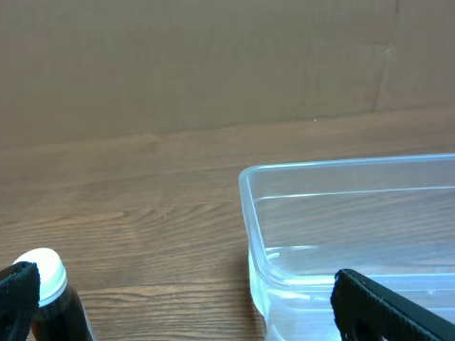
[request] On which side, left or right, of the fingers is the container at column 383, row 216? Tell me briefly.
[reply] Right, as far as I can tell.
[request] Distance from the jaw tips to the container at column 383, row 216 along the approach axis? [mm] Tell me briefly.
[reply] About 178 mm.
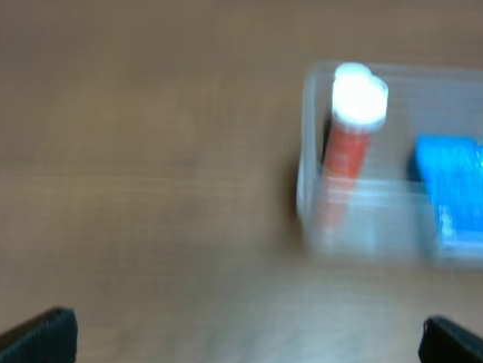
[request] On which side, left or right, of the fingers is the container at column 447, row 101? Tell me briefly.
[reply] Right, as far as I can tell.
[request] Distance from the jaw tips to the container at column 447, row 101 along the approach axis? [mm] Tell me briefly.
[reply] About 260 mm.
